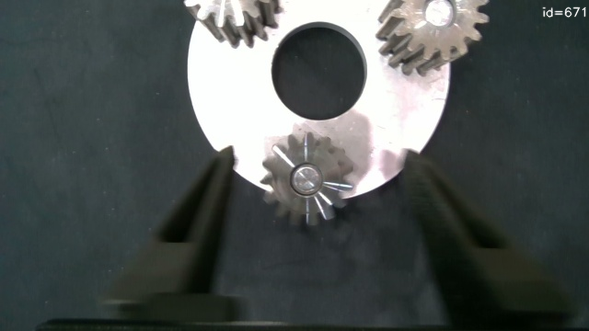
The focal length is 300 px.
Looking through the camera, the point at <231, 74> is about 153 millimetres away.
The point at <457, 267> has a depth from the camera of 82 millimetres.
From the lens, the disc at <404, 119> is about 155 millimetres away.
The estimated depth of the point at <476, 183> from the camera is 169 millimetres.
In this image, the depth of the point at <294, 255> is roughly 172 millimetres.
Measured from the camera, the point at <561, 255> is 173 millimetres away.
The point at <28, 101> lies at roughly 161 millimetres from the camera.
